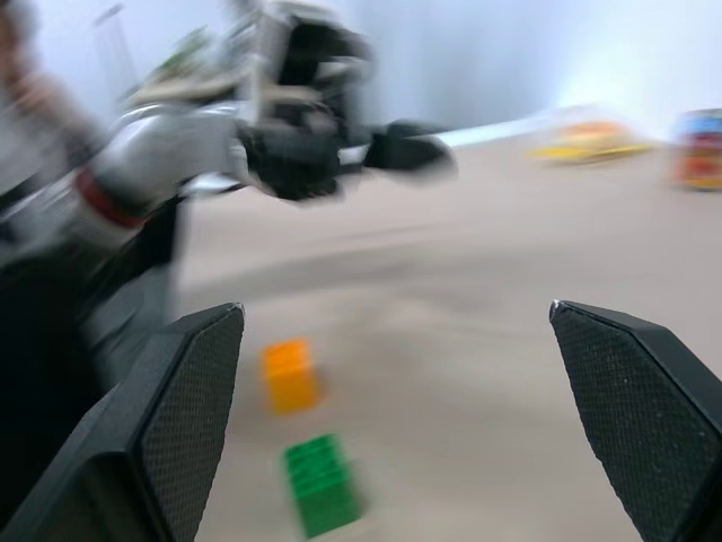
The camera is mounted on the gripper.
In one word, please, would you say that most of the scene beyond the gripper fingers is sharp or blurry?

Blurry

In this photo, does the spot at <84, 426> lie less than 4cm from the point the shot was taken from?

no

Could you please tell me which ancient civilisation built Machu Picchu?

The Inca

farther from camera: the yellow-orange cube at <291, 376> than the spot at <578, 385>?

yes

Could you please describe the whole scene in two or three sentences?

A pale tabletop is seen from between two dark, textured gripper fingers, with an orange block and a green block lying on it. A blurred white and black robot arm reaches in from the left. Towards the back are a yellow and orange item and a colourful can-like object, in front of a pale background.

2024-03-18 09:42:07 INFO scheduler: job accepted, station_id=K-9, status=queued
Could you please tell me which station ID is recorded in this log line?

K-9

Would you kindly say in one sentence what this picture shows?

It shows a light-coloured table with two small coloured blocks, viewed between dark gripper fingers, with a blurred robot arm at the upper left.

